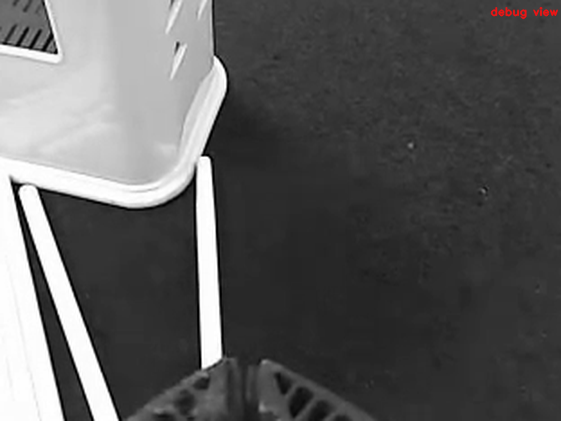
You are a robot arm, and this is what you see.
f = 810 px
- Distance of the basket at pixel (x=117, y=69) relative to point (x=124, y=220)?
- 1.9 in
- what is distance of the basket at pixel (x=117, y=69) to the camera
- 8.3 in
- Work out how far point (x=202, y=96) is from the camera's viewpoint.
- 10.1 in
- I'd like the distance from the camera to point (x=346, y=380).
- 8.2 in
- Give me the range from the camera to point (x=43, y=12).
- 8.4 in
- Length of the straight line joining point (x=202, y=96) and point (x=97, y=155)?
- 1.6 in
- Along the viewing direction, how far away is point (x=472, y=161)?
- 9.8 in
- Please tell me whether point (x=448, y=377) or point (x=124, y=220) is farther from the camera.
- Point (x=124, y=220)
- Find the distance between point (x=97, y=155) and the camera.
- 9.3 in
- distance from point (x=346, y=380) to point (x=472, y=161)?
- 3.3 in
